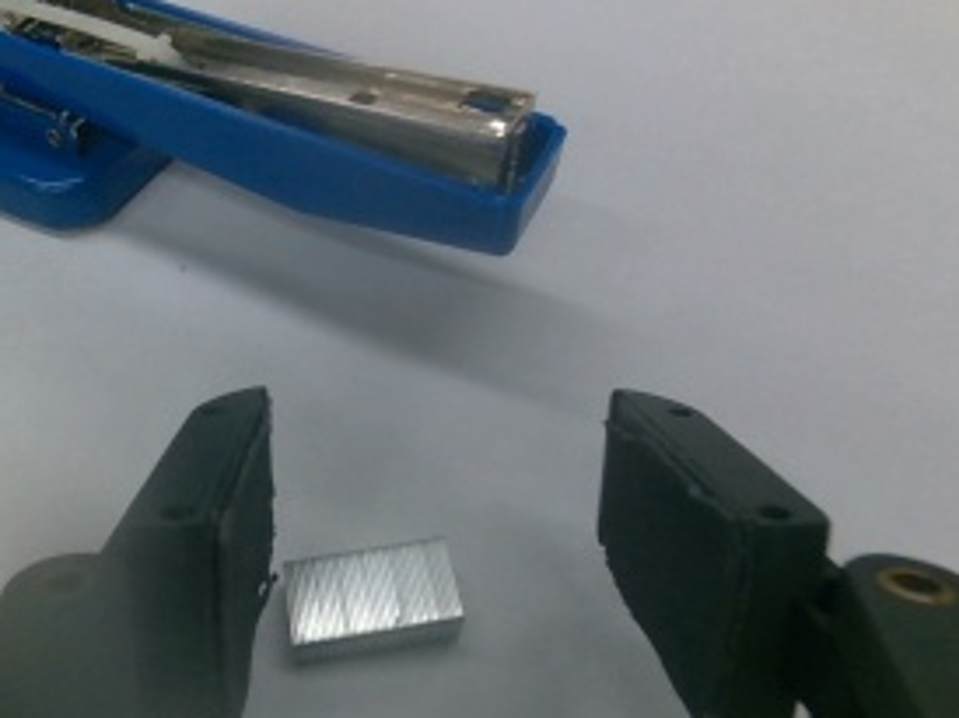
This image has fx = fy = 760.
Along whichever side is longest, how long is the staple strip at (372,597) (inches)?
About 1.0 inches
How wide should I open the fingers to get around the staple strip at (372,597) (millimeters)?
About 14 millimeters
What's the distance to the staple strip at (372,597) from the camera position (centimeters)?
About 10.8 centimeters
